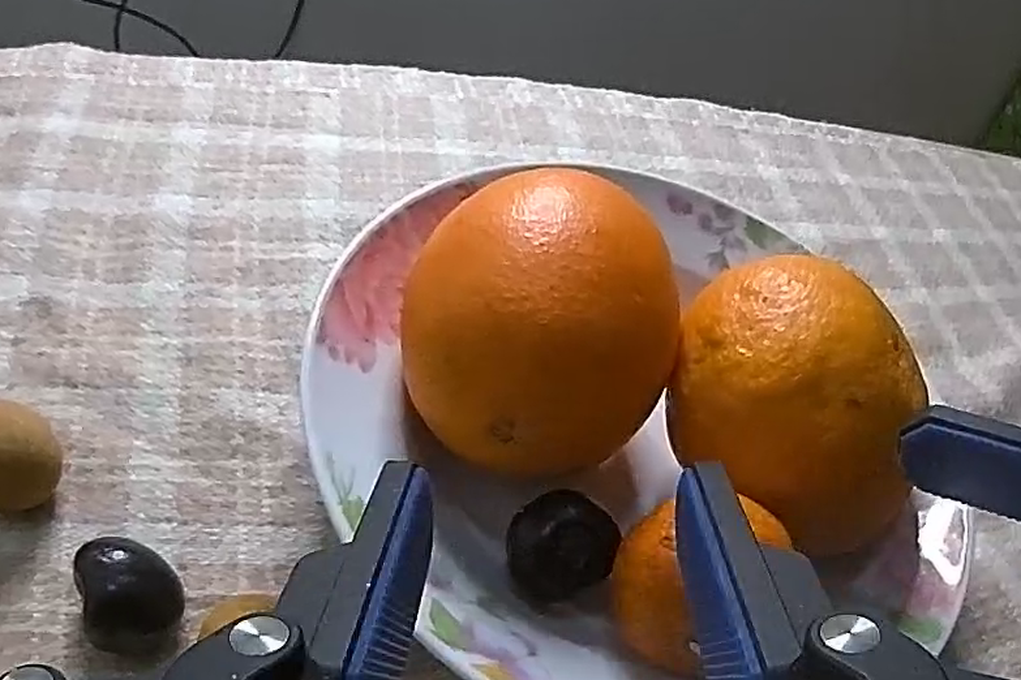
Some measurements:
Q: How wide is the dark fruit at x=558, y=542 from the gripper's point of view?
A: 0.024 m
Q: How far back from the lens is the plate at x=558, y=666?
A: 0.143 m
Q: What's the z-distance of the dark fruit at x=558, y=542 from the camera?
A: 0.160 m
